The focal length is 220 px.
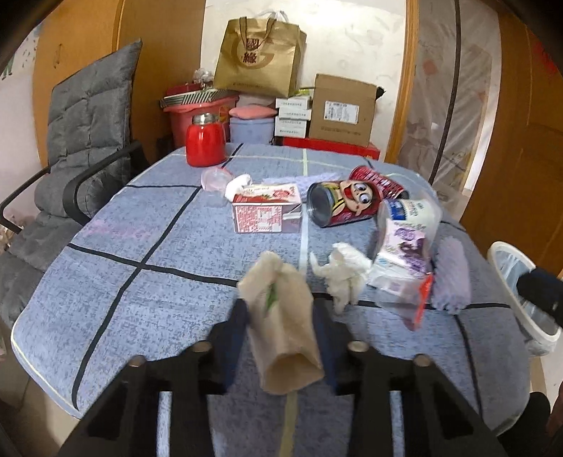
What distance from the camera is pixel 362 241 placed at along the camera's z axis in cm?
24.0

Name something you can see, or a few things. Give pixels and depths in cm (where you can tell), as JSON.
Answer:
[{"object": "blue table", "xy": [139, 301], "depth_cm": 15.0}, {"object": "red jar", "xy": [205, 140], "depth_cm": 37.8}, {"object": "red-white carton", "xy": [265, 213], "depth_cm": 22.4}, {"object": "grey chair", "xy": [82, 150]}, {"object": "cartoon can", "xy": [340, 206], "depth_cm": 23.2}, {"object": "crumpled tissue", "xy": [342, 271], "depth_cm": 15.7}]

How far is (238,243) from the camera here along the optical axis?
222 millimetres

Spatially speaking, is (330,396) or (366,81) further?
(366,81)

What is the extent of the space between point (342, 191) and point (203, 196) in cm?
18.5

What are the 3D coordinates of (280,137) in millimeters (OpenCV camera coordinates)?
(-2, -364, 834)

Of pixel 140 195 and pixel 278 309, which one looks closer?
pixel 278 309

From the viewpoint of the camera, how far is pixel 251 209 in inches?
8.73

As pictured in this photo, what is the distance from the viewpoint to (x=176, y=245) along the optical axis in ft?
0.69

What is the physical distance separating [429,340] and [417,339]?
0.01 meters

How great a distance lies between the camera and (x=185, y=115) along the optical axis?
0.68 meters

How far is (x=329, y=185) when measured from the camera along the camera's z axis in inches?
9.22

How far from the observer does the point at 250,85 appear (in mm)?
692

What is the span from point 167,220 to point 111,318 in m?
0.14

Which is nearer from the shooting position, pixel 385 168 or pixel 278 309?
pixel 278 309

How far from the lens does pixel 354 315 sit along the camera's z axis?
157 millimetres

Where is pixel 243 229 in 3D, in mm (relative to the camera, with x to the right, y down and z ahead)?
(-40, 0, 233)

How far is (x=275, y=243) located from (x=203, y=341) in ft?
0.50
